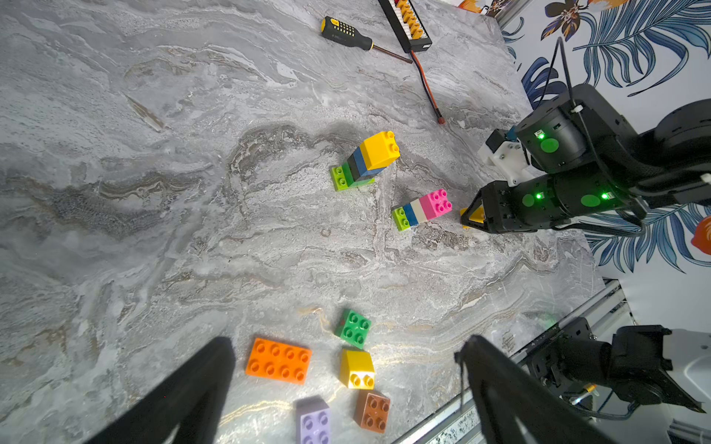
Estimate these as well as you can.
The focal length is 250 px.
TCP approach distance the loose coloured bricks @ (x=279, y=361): 4.1 in
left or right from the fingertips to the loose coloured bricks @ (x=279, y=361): Left
